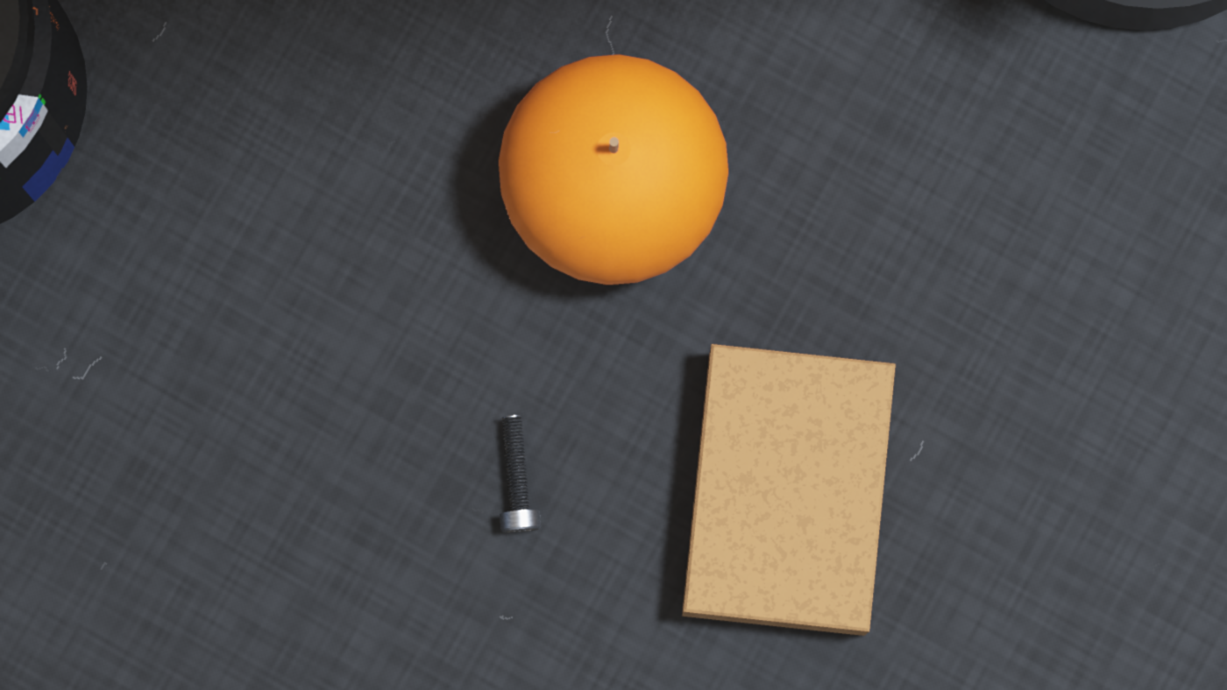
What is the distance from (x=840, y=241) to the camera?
103.8cm

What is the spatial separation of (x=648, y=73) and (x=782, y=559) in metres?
0.14

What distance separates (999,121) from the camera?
41.07 inches

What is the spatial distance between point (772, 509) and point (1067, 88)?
0.15 meters

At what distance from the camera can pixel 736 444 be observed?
100.9 centimetres

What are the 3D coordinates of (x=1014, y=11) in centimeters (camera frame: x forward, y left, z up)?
(104.8, -11.6, 9.7)

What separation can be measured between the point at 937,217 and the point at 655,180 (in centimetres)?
10.0

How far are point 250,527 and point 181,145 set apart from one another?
112 mm

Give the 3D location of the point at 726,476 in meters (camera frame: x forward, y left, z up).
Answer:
(1.008, -0.032, -0.037)

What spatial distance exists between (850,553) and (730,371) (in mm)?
61

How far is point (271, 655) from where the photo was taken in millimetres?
1021

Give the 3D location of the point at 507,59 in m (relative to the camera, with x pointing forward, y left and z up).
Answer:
(1.045, 0.031, 0.083)

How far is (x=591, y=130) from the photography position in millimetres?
983

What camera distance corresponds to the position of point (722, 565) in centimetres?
100.5

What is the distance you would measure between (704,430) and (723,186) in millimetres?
69

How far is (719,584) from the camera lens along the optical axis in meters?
1.00

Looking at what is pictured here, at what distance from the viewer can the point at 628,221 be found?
38.73 inches

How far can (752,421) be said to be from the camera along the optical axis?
1010 millimetres
